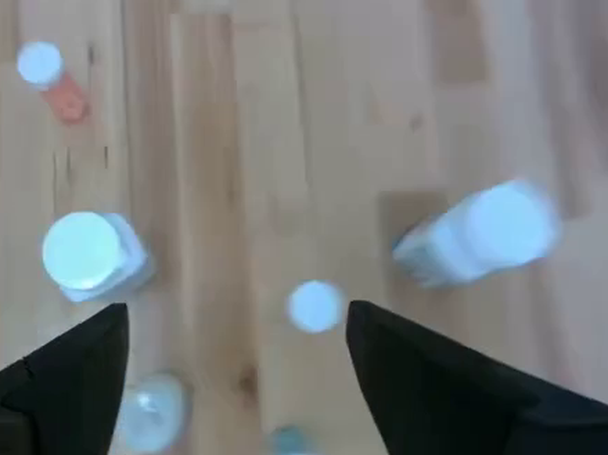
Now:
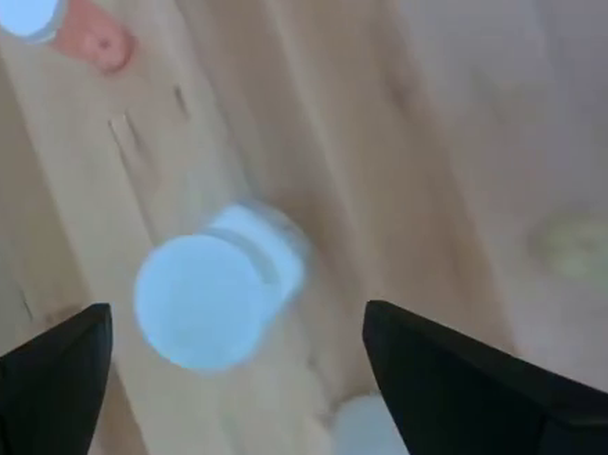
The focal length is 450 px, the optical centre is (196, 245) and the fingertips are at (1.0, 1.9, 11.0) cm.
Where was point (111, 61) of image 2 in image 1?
[70, 116]
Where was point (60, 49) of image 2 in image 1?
[45, 97]
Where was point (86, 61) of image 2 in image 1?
[55, 110]
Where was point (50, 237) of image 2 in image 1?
out of view
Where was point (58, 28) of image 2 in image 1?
[51, 86]
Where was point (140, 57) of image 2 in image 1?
[90, 121]
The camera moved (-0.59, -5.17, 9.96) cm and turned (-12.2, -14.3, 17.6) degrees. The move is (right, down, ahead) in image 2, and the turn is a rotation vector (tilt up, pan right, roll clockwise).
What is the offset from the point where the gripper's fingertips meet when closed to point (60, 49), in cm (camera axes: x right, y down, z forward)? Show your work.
Match in image 1: (45, 97)
Lens distortion: small
With the camera's turn undone = (45, 97) rotated by (12.2, 14.3, -17.6) degrees = (101, 35)
Shift in x = 101 − 60 = 41 px
Pixels from centre = 101 − 196 = -95 px
Depth = (focal length × move right − pixels from centre × move ahead) ÷ shift = (450 × (-0.59) − (-95) × 9.96) ÷ 41 = (-265.5 − (-946.2)) ÷ 41 = 680.7 ÷ 41 = 16.6 cm
Right of the camera = (x − centre x) × depth ÷ focal length = (60 − 196) × 16.6 ÷ 450 = -5.0 cm
Down from the camera = (y − centre y) × depth ÷ focal length = (49 − 245) × 16.6 ÷ 450 = -7.2 cm
Offset = (right, down, depth) − fingertips = (-5.0, -7.2, 16.6) − (1.0, 1.9, 11.0) = (-6.0, -9.1, 5.6) cm
Would the fingertips close on that exact spot? no
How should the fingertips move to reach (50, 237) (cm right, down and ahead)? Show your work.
Match in image 1: out of view, so can't triangulate
Depth ≈ 23.3 cm
Right of the camera = (x − centre x) × depth ÷ focal length = (50 − 196) × 23.3 ÷ 450 = -7.6 cm
Down from the camera = (y − centre y) × depth ÷ focal length = (237 − 245) × 23.3 ÷ 450 = -0.4 cm
Offset = (right, down, depth) − fingertips = (-7.6, -0.4, 23.3) − (1.0, 1.9, 11.0) = (-8.6, -2.3, 12.3) cm
Would the fingertips close on that exact spot? no
